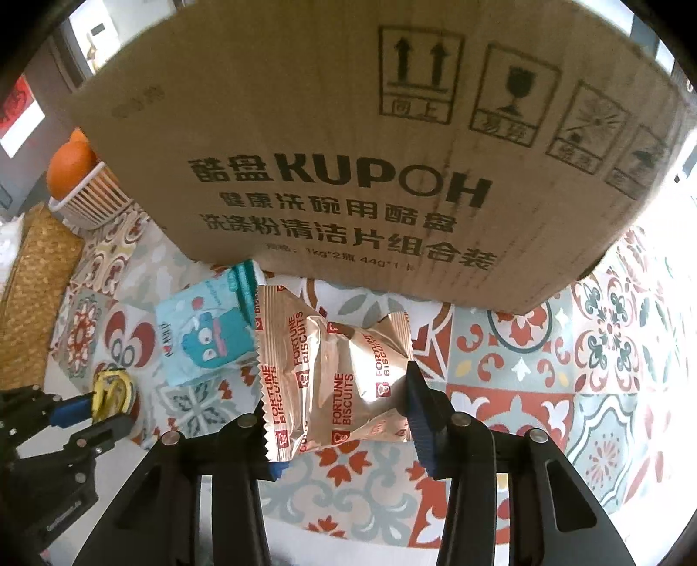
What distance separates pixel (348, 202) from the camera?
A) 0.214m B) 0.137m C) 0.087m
C
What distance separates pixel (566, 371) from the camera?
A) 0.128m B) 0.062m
A
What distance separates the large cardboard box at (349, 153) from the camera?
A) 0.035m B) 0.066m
B
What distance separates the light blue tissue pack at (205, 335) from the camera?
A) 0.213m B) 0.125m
B
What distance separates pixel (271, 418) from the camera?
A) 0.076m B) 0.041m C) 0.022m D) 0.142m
A
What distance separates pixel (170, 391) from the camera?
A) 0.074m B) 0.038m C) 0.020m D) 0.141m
D
